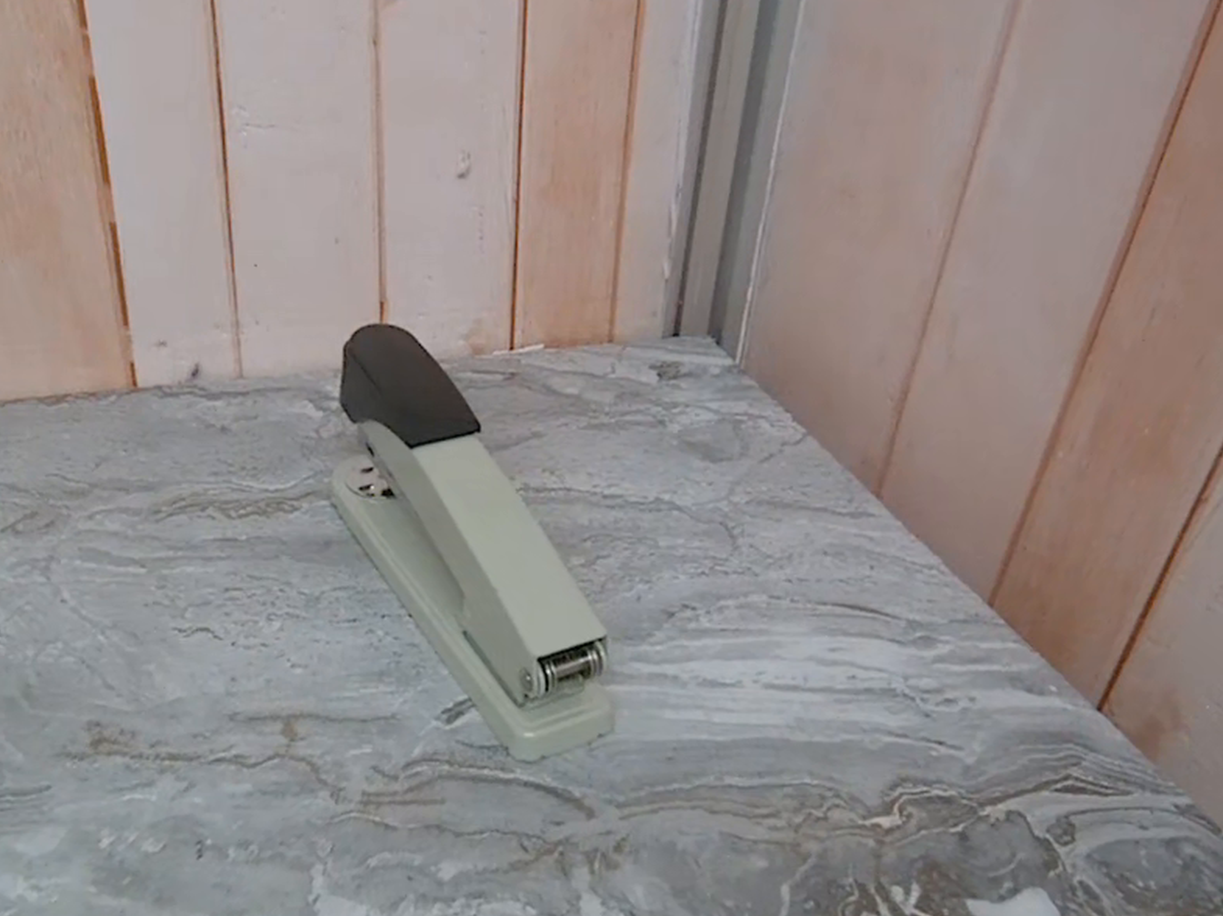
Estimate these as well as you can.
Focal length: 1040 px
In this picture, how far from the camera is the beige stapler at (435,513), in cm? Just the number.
31.6

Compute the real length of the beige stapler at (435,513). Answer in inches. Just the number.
5.7

